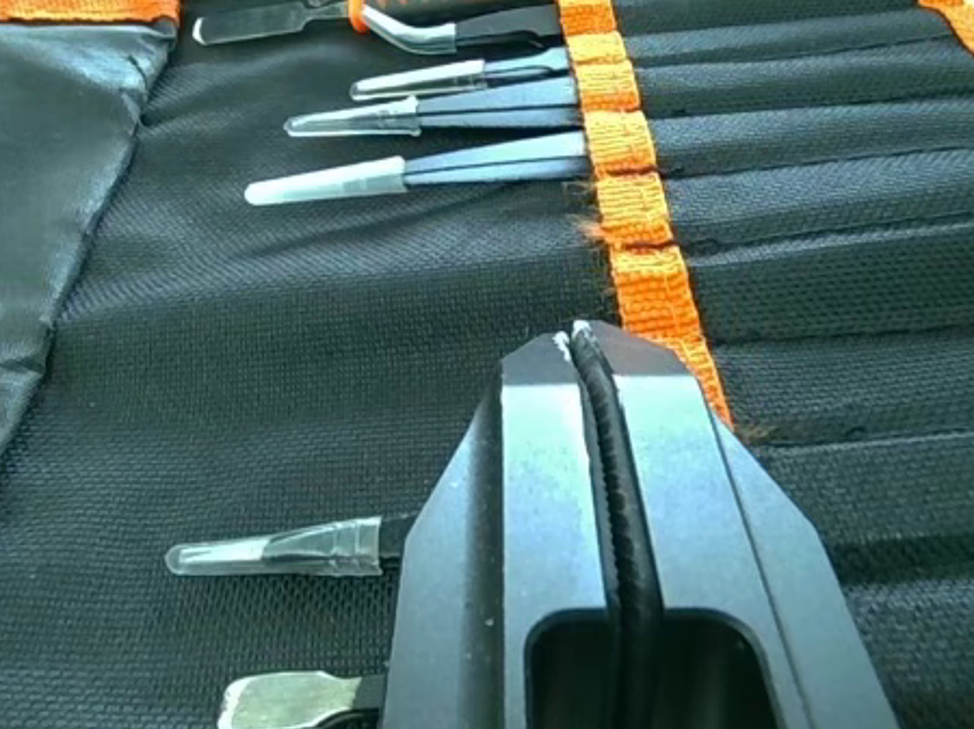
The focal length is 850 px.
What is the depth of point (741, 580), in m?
0.062
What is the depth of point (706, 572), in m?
0.062
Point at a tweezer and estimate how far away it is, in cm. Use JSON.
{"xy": [557, 156], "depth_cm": 14.0}
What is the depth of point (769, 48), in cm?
15.8
